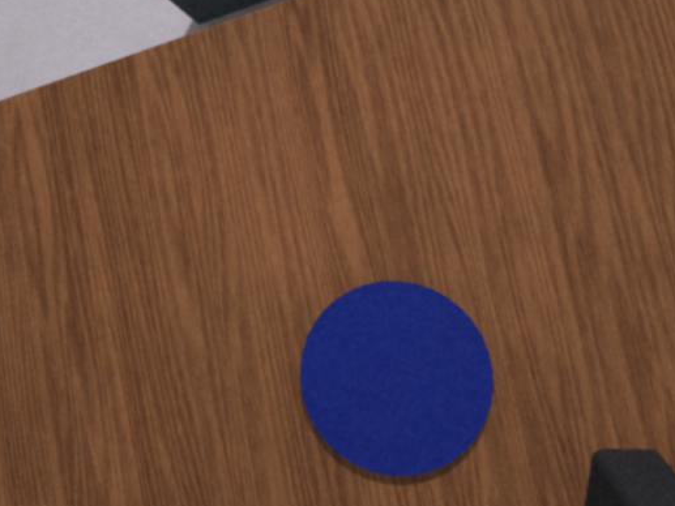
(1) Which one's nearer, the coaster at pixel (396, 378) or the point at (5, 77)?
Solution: the coaster at pixel (396, 378)
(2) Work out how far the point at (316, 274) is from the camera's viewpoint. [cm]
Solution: I'd estimate 36.8 centimeters.
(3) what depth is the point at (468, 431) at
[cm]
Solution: 34.2 centimeters from the camera.
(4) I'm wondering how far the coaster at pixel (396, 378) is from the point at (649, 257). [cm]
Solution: ~11.7 centimeters
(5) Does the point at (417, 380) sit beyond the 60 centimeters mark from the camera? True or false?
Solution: false
